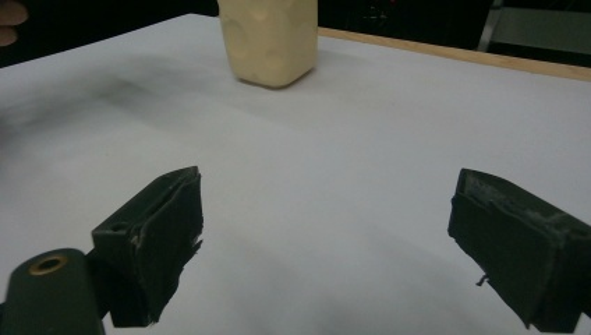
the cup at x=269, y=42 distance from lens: 28.9 cm
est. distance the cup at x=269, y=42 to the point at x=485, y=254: 26.3 cm
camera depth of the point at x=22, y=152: 26.7 cm
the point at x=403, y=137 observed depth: 24.6 cm
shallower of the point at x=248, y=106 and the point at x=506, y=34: the point at x=248, y=106
